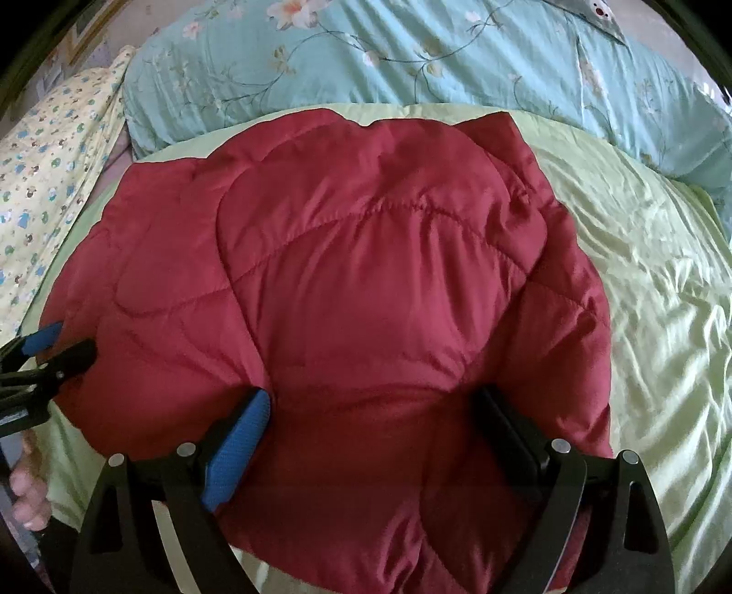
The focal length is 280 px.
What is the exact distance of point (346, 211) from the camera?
0.408 feet

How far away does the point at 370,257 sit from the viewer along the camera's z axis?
11.4 centimetres

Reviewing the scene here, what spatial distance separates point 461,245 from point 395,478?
9.8 centimetres

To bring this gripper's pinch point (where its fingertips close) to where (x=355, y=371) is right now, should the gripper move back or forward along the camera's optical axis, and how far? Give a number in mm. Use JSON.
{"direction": "back", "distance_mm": 23}

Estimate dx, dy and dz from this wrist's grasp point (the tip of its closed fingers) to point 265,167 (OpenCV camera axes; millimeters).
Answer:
(-65, -124, 17)

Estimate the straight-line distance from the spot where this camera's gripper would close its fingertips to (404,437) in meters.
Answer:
0.035

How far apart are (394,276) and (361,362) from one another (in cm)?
3.6

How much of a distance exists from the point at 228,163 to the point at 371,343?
15.7 cm

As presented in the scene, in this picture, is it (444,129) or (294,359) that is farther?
(444,129)

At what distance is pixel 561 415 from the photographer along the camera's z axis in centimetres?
8.4

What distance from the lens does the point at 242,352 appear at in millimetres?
111

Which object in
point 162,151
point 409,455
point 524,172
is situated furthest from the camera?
point 162,151

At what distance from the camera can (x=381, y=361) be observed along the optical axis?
0.106 metres

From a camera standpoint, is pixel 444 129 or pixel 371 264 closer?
pixel 371 264

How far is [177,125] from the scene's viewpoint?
0.422 meters

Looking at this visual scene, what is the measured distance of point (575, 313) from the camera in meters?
0.100

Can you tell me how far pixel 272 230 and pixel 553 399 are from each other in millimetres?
141

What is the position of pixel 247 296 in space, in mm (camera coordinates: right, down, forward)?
(-55, -7, 117)

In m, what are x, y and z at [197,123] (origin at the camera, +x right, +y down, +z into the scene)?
(-0.383, -0.417, 0.426)

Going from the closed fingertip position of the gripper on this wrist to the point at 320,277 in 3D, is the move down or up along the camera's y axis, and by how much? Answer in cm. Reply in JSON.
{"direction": "up", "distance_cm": 5.1}

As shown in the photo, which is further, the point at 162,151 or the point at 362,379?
the point at 162,151

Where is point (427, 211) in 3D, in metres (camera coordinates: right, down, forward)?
(0.026, -0.047, 0.122)

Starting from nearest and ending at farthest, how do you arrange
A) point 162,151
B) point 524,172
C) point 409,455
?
point 409,455
point 524,172
point 162,151

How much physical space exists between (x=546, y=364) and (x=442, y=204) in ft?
0.280

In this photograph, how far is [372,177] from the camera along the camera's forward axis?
13.3 centimetres

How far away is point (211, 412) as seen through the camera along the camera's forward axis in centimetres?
10.1

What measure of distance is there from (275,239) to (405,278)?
62mm
